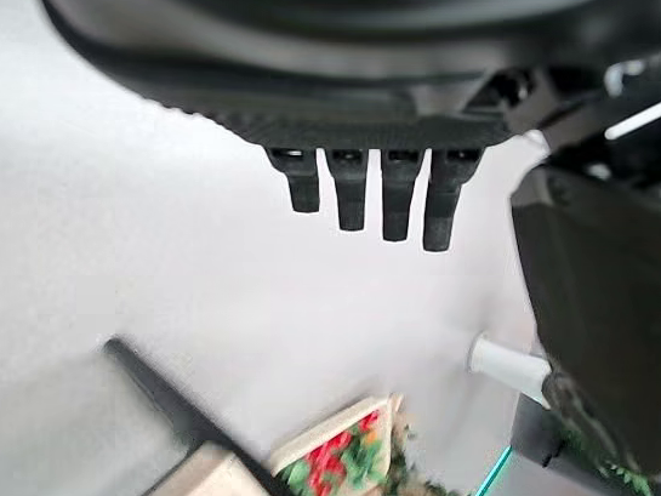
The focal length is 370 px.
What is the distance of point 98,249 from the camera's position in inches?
22.88

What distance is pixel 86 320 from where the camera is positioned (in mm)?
583

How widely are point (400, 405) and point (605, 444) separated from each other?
1415mm

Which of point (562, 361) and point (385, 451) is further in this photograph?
point (385, 451)

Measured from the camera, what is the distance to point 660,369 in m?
0.056

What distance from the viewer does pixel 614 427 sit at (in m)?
0.068

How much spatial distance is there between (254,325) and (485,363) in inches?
51.69

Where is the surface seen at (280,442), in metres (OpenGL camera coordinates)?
(-0.125, -0.501, -0.946)

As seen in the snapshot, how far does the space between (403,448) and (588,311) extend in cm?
119.9

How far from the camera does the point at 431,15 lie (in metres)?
0.049

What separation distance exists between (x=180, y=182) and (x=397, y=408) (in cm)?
98.3

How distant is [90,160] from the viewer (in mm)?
556

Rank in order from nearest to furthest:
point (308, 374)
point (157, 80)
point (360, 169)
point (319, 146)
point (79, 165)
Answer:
point (157, 80) < point (319, 146) < point (360, 169) < point (79, 165) < point (308, 374)

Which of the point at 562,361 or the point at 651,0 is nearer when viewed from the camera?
the point at 651,0

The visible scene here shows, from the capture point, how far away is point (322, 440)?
0.908m

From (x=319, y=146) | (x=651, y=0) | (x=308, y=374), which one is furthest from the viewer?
(x=308, y=374)

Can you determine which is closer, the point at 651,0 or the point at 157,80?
the point at 651,0

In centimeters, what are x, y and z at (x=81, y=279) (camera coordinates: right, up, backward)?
(-35.6, -4.6, -57.2)

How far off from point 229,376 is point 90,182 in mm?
451

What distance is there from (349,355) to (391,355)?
22.9cm

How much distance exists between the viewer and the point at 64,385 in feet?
1.892

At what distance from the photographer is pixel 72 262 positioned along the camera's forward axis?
0.561 m

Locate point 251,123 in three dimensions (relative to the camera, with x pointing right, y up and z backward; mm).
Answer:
(-15, 24, -74)
